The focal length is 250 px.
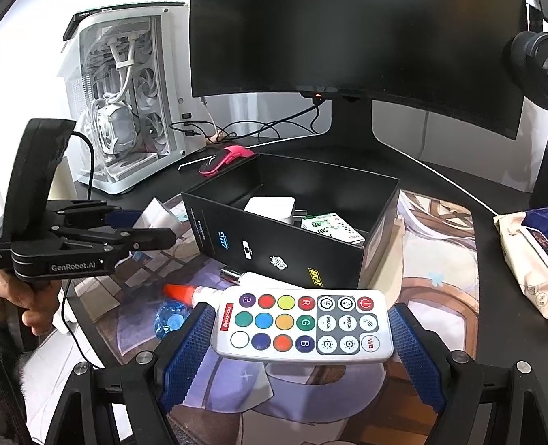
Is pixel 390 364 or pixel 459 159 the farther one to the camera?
pixel 459 159

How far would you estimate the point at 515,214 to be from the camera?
20.0cm

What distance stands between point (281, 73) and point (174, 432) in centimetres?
46.3

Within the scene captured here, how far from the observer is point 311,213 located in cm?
29.2

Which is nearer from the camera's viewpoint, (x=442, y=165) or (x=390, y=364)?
(x=390, y=364)

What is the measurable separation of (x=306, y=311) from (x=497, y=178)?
1.859 feet

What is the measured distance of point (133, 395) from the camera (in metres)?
0.05

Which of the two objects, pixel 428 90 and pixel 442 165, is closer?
pixel 428 90

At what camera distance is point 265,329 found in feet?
0.35

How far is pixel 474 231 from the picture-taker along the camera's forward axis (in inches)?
9.57

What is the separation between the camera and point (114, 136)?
0.45 metres

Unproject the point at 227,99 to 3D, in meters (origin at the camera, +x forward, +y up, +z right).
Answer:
(0.719, 0.394, -0.157)

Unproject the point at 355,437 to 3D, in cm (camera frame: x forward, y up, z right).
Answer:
(9.9, -12.6, 4.4)

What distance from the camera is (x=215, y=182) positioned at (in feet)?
0.84

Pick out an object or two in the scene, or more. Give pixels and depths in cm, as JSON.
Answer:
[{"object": "white remote", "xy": [303, 324], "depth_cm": 10.6}]

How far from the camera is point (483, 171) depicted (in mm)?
391

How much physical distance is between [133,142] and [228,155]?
27.2cm

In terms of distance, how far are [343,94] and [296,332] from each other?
0.34 metres
